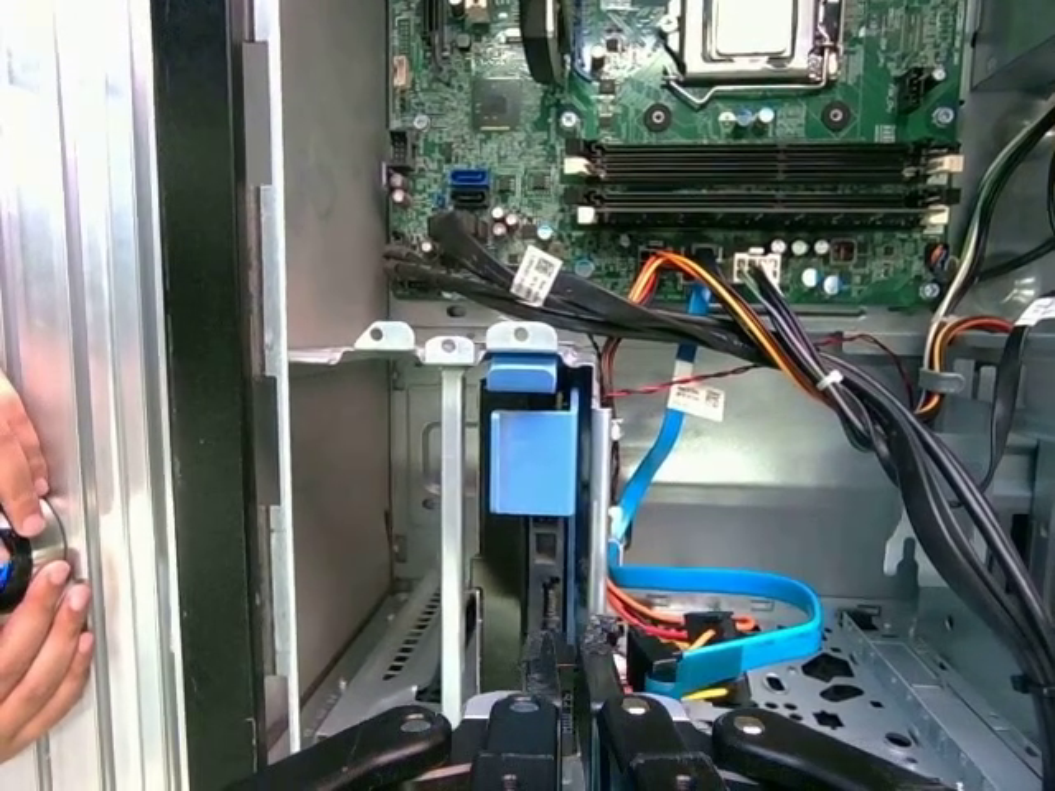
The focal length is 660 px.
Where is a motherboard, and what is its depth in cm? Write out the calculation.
Position in the image: (727, 132)
Opposite edges: (391, 143), (958, 154)
Size in the image = sqrt((958 - 391)^2 + (154 - 143)^2) = 567 px
Actual size ≈ 23.4 cm
Distance from the camera = focal length * actual size / size in the image = 660 * 23.4 / 567 = 27.2 cm
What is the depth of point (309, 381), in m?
0.226
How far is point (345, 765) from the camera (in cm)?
9.1
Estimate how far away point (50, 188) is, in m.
0.332
